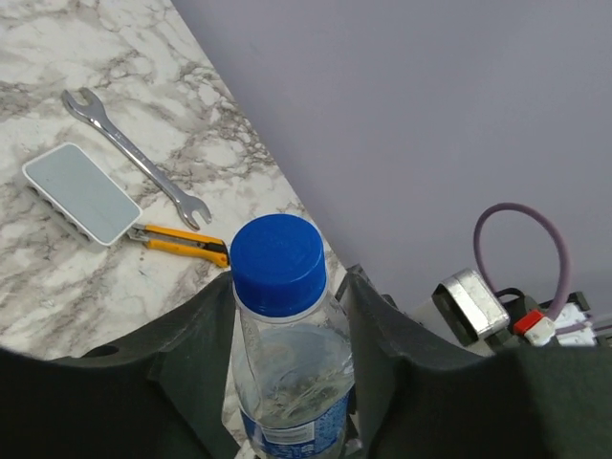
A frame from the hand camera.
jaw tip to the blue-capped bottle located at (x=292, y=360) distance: 3.5 cm
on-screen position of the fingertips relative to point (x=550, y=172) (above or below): below
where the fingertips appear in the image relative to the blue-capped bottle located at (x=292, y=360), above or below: above
